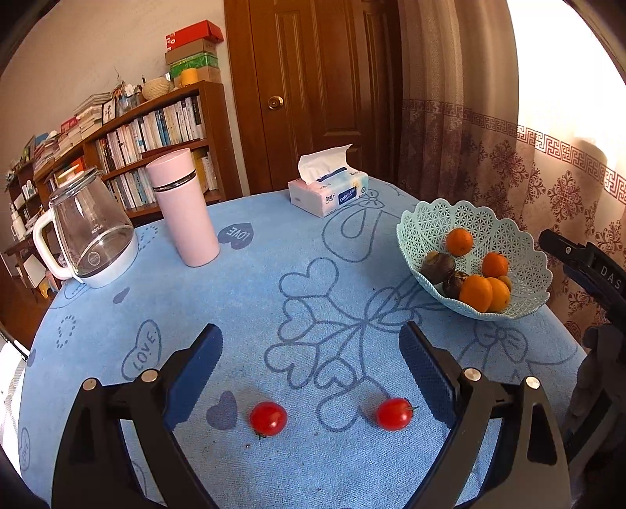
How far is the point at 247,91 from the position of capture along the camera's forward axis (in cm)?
93.0

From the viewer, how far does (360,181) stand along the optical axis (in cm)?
42.8

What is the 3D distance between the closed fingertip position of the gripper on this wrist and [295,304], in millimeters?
132

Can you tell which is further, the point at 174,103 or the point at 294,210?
the point at 174,103

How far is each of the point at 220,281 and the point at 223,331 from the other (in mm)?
81

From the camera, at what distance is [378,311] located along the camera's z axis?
0.802 ft

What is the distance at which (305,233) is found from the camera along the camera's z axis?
14.41 inches

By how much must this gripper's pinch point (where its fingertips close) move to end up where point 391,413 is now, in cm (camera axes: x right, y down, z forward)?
(5.9, 7.9, 1.3)

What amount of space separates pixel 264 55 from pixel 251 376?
1.243 metres

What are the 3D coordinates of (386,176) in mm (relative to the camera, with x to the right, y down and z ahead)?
(411, -442, 1211)

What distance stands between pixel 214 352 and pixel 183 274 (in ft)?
0.848

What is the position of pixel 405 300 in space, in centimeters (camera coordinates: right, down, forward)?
(10.6, 4.7, 25.2)

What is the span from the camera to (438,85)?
0.587 meters

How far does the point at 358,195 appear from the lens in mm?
442

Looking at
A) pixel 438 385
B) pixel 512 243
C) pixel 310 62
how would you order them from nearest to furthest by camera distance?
1. pixel 438 385
2. pixel 512 243
3. pixel 310 62

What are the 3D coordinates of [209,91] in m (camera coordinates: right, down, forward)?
(-0.422, -0.693, 0.756)

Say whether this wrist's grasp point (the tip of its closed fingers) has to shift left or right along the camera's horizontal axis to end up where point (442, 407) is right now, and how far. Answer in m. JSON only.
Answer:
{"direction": "right", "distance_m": 0.046}

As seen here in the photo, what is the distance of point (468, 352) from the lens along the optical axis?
188 millimetres

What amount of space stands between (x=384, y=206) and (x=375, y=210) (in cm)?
2.3

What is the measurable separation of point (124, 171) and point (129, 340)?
3.967ft

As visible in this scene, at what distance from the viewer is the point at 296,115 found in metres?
1.019

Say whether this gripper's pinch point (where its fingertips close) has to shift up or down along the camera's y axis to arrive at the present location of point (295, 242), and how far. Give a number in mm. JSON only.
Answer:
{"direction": "up", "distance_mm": 57}

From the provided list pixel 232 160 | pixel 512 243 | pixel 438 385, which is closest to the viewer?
pixel 438 385

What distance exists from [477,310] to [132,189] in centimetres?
147.3

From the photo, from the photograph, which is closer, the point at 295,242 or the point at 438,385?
the point at 438,385

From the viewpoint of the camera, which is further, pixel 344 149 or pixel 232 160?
pixel 232 160

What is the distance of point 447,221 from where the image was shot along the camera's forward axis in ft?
1.041
